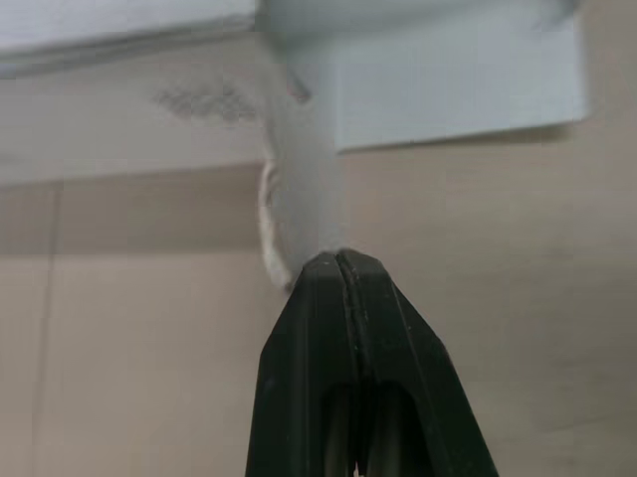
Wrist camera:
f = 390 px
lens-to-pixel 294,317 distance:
68 millimetres
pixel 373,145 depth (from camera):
167 millimetres
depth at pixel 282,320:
69 millimetres
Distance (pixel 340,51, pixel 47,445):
238 millimetres
